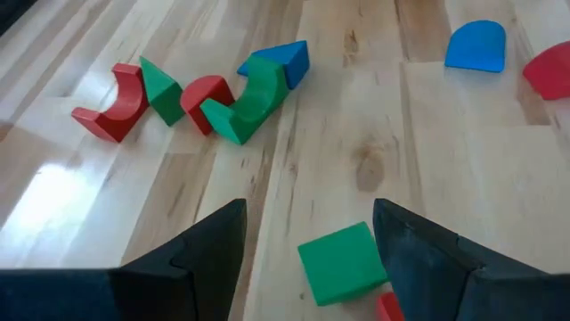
(1) Find the blue block at pixel (477, 43) in the image. Is the green block at pixel (345, 271) to the right or left of it?
Solution: Left
(2) Which direction, right or left, gets the blue block at pixel (477, 43) over to the red block at pixel (109, 124)?
Solution: Left
(3) If the green block at pixel (345, 271) were pushed to the blue block at pixel (477, 43), would it move closer to the viewer or farther from the viewer?
Solution: Farther
(4) If the red block at pixel (109, 124) were pushed to the green block at pixel (345, 271), would it move closer to the viewer or farther from the viewer?
Solution: Closer
